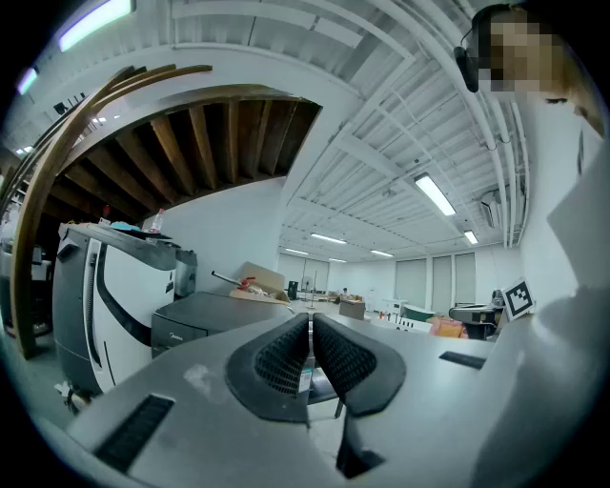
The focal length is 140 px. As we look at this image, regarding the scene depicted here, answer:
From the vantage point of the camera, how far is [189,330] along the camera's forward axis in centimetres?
32.1

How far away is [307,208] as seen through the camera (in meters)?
2.841

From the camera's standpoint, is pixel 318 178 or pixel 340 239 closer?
pixel 318 178

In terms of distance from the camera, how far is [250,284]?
121.0 cm

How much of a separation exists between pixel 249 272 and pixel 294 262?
14.006ft

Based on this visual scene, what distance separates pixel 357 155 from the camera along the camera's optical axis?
1.377 metres

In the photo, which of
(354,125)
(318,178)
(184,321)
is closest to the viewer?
(184,321)

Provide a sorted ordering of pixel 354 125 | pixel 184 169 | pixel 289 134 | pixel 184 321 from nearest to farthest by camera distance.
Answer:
pixel 184 321 < pixel 184 169 < pixel 354 125 < pixel 289 134

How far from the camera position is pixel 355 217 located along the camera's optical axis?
3.208 m

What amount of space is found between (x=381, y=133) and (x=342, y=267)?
207.67 inches

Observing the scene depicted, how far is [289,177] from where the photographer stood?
1.875m

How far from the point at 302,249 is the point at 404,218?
3.487 metres

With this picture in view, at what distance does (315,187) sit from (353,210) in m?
1.011

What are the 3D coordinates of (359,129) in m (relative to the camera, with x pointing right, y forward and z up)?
(0.546, 1.228, 1.208)

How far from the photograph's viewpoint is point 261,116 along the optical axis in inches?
35.80

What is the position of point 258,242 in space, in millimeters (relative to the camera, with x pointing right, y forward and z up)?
(-643, 1838, 19)

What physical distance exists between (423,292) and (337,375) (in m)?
6.111

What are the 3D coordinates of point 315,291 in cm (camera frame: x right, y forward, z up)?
(29.5, 565.5, -191.1)

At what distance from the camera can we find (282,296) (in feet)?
5.378

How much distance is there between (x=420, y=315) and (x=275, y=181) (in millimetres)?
5449

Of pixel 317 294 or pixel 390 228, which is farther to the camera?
pixel 317 294

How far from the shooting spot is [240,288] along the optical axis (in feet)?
3.617
